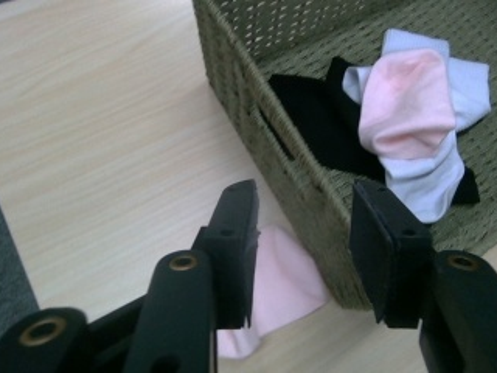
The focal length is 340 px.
will need to grip the pink cloth at column 407, row 112, how wide is it
Use millimetres. Format: JSON
Answer:
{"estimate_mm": 70}
The pink cloth at column 407, row 112 — depth (millimetres)? Format: JSON
Answer:
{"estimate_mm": 275}
